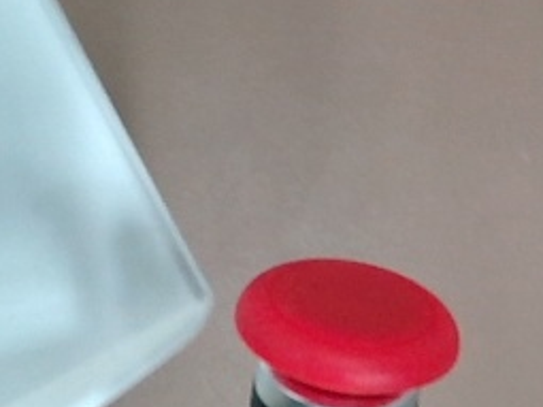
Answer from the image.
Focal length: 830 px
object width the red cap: 37 mm
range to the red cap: 134 mm
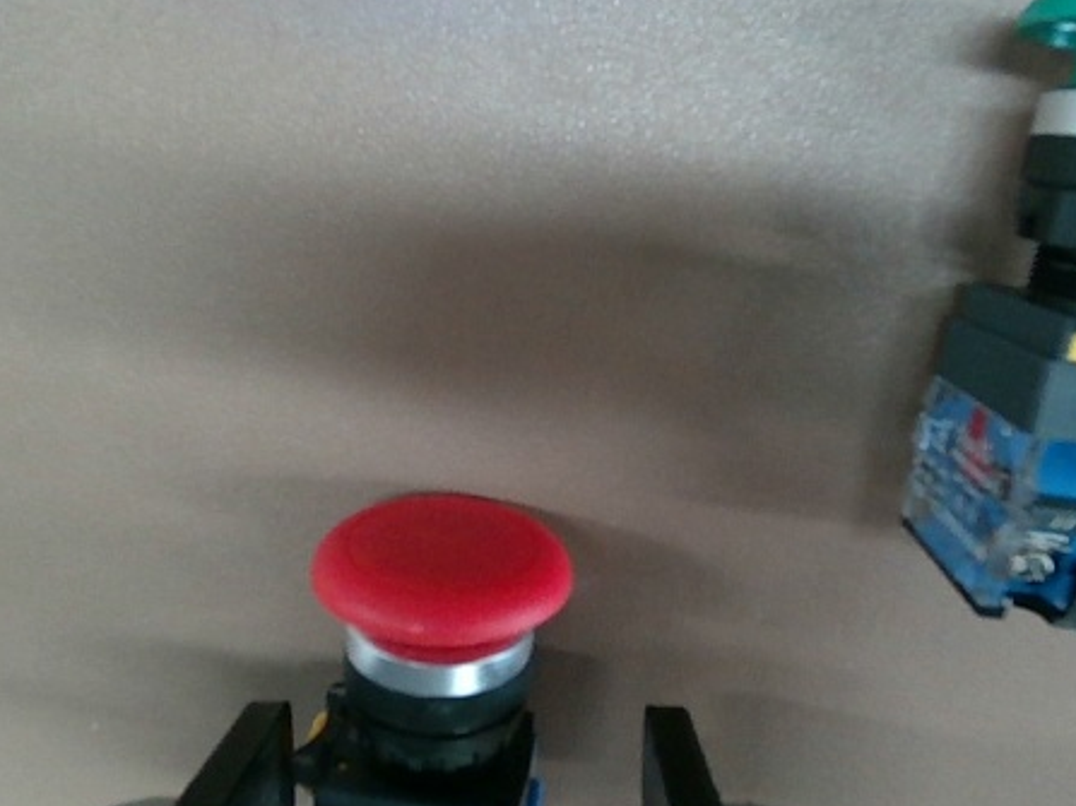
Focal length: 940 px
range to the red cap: 135 mm
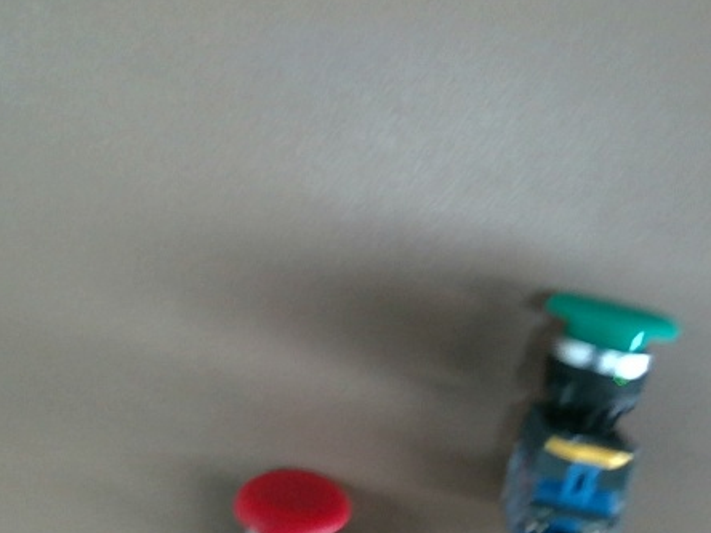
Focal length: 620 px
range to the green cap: 179 mm
